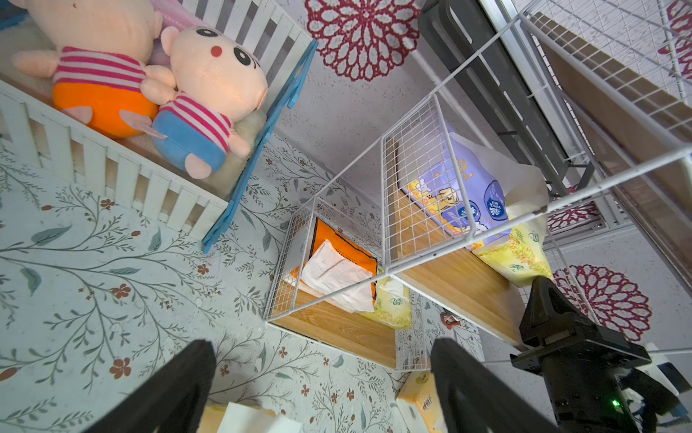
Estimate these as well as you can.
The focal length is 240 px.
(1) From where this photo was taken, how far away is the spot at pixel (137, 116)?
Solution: Looks like 27.2 centimeters.
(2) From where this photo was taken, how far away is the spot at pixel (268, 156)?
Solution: Looks like 51.0 centimeters.
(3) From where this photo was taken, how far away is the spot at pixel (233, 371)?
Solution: Looks like 31.6 centimeters.
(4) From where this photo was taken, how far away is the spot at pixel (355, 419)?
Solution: Looks like 39.5 centimeters.
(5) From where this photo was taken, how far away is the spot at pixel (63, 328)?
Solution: Looks like 24.1 centimeters.
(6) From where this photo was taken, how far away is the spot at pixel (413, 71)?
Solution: Looks like 46.5 centimeters.
